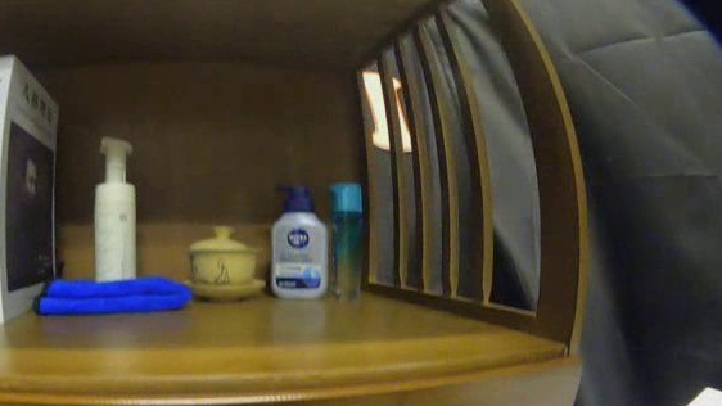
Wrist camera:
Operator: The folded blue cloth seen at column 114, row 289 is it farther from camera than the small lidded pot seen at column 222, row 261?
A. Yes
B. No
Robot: B. No
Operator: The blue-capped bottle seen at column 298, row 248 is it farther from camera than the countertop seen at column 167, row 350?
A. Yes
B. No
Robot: A. Yes
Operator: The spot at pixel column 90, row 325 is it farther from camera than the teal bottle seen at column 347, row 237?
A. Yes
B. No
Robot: B. No
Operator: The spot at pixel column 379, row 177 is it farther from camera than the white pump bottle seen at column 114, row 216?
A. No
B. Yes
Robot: B. Yes
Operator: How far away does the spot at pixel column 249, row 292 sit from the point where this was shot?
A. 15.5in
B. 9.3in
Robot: A. 15.5in
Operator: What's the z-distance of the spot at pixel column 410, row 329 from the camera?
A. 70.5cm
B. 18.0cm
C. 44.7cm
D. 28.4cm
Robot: D. 28.4cm
